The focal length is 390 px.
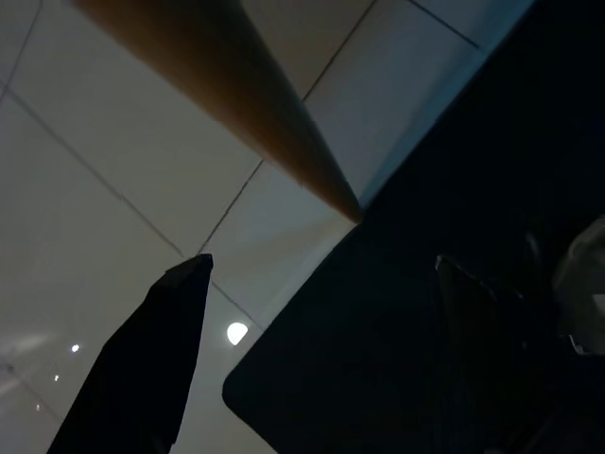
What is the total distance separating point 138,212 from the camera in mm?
794

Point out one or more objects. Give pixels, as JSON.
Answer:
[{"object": "floor", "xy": [86, 237]}]

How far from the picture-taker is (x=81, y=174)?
0.827m

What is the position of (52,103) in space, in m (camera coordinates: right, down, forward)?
(-0.567, -0.274, 0.834)

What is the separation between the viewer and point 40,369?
2.920ft

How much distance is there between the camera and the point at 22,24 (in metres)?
0.828

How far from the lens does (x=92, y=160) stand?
0.819m

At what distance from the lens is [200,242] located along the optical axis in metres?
0.745

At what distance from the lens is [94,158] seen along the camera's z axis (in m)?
0.817

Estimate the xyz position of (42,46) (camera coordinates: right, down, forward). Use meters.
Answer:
(-0.584, -0.397, 0.825)

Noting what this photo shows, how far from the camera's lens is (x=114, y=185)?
808 mm

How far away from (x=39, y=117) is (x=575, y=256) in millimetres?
1034
